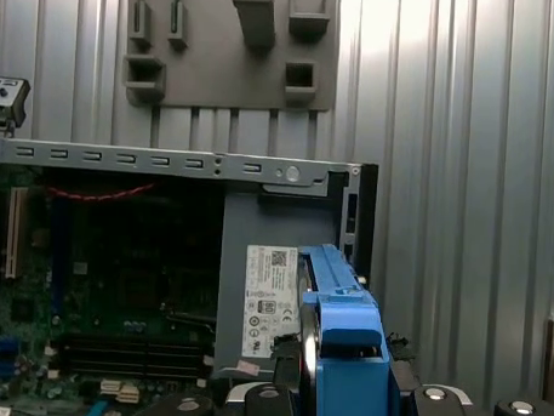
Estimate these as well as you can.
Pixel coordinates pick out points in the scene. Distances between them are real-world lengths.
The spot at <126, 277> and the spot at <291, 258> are 214 mm apart.
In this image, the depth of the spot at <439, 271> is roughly 489 mm.
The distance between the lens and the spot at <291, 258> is 332 mm.
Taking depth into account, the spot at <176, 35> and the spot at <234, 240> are 229 mm apart.
